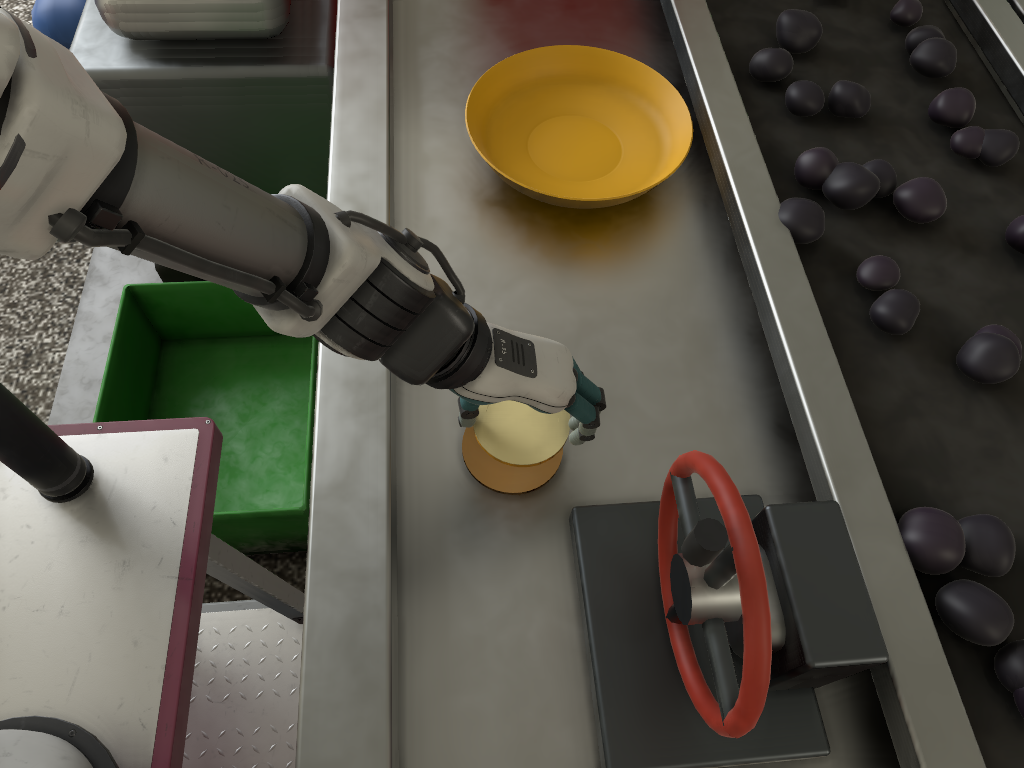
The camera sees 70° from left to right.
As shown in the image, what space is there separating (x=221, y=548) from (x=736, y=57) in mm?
976

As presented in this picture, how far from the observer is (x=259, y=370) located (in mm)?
1740

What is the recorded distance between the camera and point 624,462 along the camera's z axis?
72.6 cm

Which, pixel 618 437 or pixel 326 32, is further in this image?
pixel 326 32

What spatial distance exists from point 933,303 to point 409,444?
0.586 meters

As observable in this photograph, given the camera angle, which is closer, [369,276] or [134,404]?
[369,276]

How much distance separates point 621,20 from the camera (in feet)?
3.592

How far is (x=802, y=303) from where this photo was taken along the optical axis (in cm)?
74.9

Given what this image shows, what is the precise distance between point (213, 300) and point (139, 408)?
0.287m

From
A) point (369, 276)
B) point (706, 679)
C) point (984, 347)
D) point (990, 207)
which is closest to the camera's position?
point (369, 276)

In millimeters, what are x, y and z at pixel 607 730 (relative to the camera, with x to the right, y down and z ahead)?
(75, 272, 575)

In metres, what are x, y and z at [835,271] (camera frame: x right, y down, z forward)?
(0.361, -0.126, 0.819)

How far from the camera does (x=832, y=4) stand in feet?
3.544

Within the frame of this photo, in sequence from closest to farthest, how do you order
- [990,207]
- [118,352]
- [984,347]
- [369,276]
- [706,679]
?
1. [369,276]
2. [706,679]
3. [984,347]
4. [990,207]
5. [118,352]

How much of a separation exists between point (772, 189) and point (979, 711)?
1.791ft

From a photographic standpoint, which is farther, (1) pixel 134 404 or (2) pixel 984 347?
(1) pixel 134 404

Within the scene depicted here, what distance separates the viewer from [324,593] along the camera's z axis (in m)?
0.589

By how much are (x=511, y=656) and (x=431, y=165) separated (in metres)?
0.596

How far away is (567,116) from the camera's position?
0.971 meters

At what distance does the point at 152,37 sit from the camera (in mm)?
1363

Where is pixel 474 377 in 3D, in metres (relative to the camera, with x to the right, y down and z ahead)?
(-0.027, -0.005, 0.533)

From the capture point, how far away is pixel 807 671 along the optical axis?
20.20 inches

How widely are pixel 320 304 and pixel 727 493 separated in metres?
0.274
